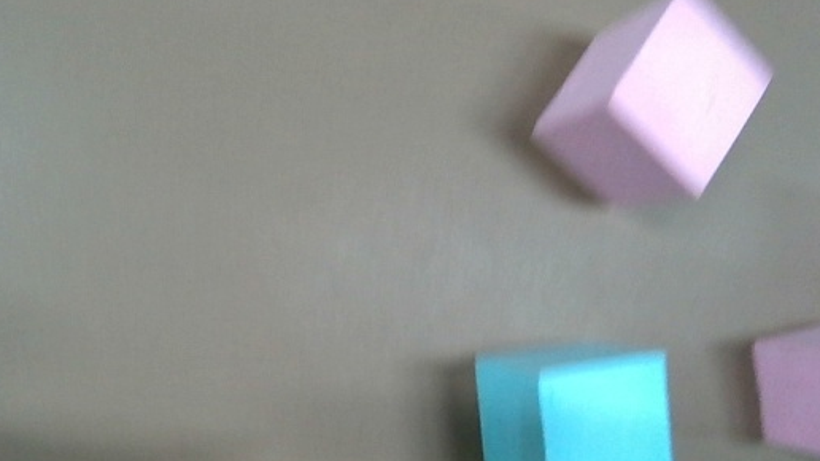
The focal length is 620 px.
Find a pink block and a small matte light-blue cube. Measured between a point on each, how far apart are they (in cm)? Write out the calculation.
Pink block: pixel (645, 116), depth ≈ 25.4 cm
Small matte light-blue cube: pixel (572, 415), depth ≈ 24.9 cm
Gap across the image ≈ 12.7 cm
Depth gap = 25.4 - 24.9 = 0.5 cm
Distance = sqrt(gap across the image^2 + depth gap^2) = sqrt(12.7^2 + 0.5^2) = 12.7 cm
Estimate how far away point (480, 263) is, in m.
0.301
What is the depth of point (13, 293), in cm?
24.8
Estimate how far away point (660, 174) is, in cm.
26.8
